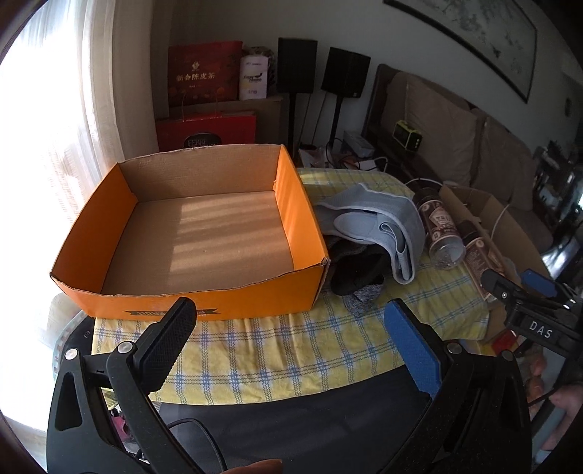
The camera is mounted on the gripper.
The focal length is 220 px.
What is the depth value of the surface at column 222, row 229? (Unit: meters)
Looks like 0.323 m.
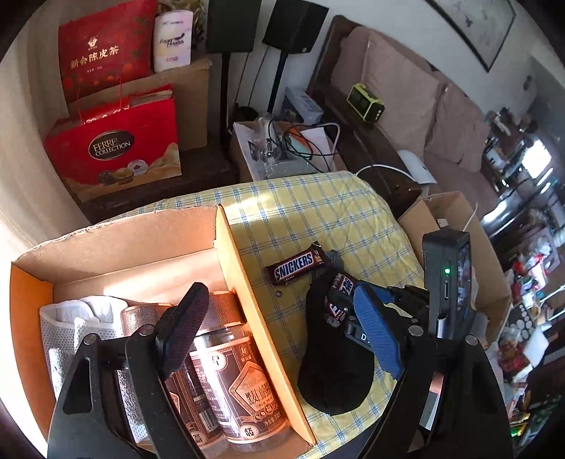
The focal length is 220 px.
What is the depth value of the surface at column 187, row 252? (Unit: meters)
Looks like 0.254 m.
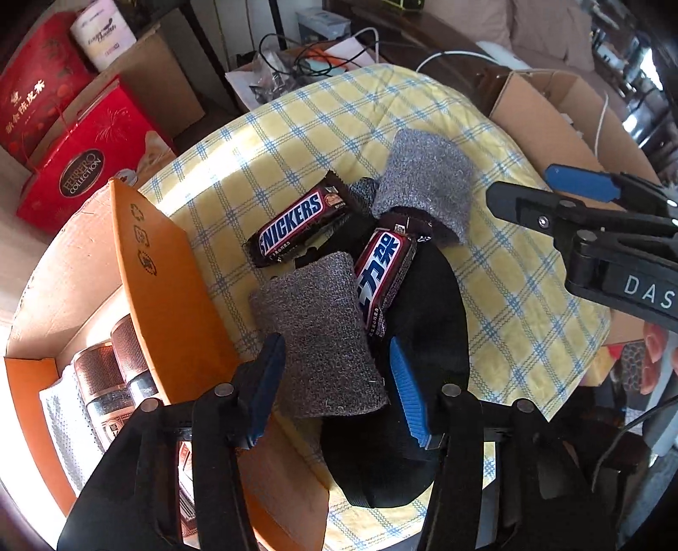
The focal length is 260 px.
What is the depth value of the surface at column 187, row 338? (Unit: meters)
Looks like 0.112 m.
